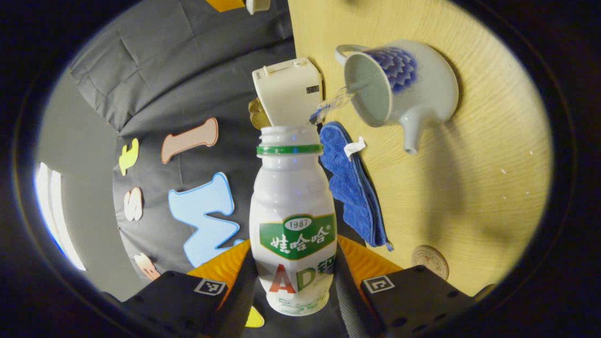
Prompt: From the camera, how far is the blue cloth at <350, 182>?
Response: 0.355 m

Prompt: Is it the white toaster at <288, 90> or the surface at <180, 79> that's closer to the camera?
Response: the white toaster at <288, 90>

Prompt: How much distance separates the camera from the surface at <261, 98>?
Response: 0.372 m

